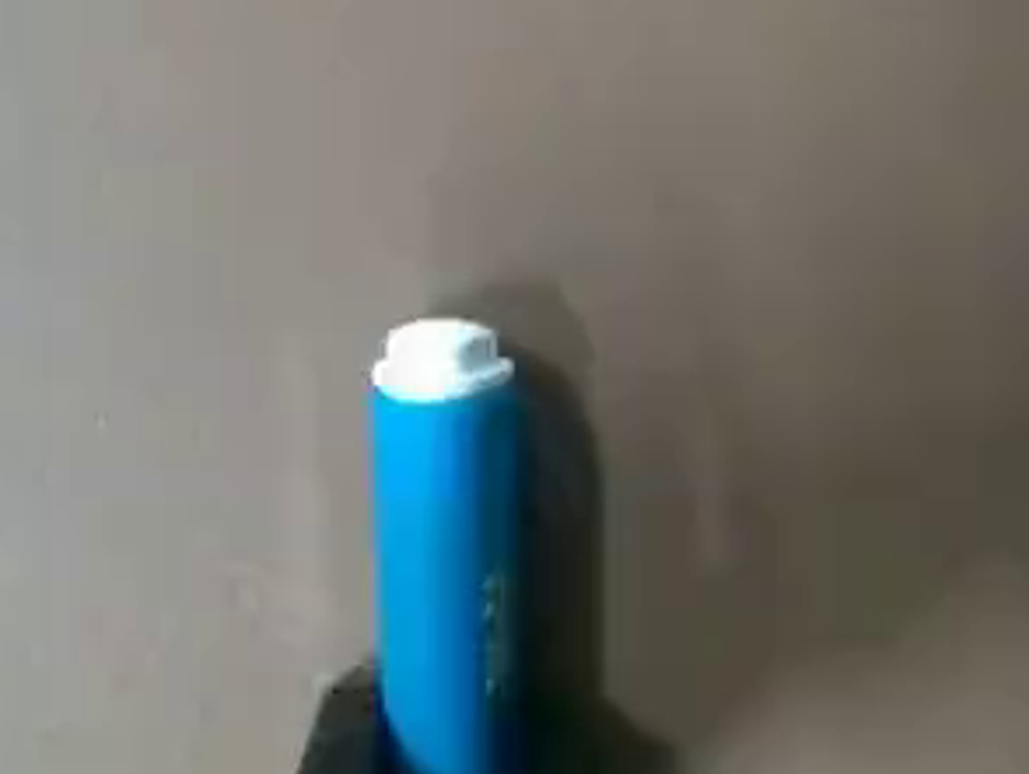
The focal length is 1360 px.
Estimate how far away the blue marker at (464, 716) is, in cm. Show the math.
Real size ~ 1.2 cm
Edges: (386, 716), (509, 716)
Size in the image = 509 - 386 = 123 px
Distance from the camera = focal length * real size / size in the image = 1360 * 1.2 / 123 = 13.3 cm
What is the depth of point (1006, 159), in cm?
15.0
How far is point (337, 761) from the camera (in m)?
0.130
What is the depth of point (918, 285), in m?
0.151
